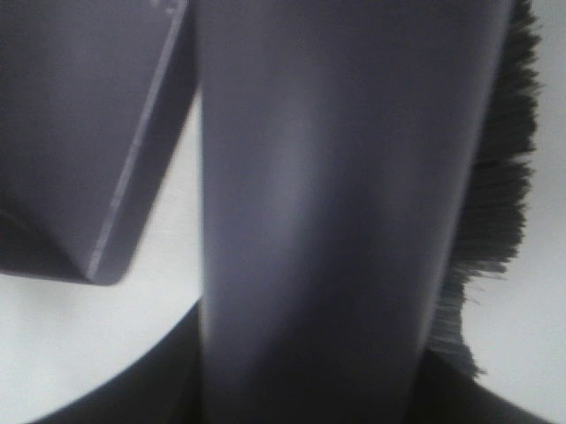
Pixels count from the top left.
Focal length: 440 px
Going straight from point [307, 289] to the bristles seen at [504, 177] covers 77 mm.
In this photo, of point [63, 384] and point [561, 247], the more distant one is point [63, 384].
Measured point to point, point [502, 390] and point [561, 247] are 55 mm apart.
